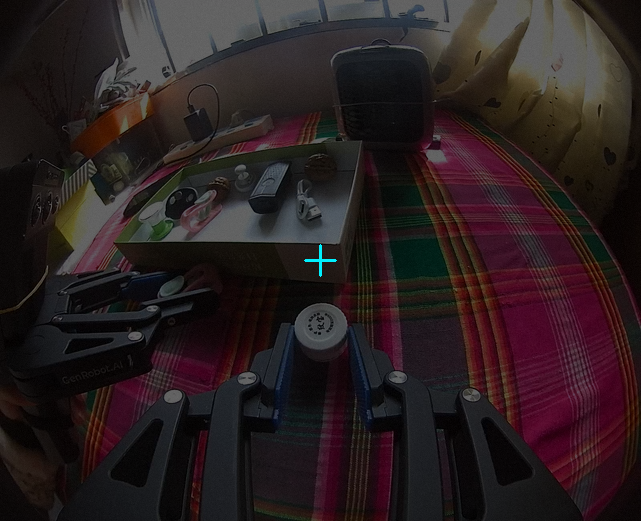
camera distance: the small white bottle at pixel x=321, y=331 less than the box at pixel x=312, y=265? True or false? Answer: true
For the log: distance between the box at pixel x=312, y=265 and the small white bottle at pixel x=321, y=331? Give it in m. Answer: 0.044
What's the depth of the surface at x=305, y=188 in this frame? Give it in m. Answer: 0.234
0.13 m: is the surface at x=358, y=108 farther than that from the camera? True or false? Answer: true
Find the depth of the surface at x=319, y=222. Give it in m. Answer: 0.198
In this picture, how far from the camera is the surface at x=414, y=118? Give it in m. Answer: 0.215
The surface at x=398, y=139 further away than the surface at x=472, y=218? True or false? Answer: true
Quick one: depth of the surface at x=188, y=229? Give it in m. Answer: 0.218
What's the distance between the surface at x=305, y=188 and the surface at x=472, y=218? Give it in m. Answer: 0.157
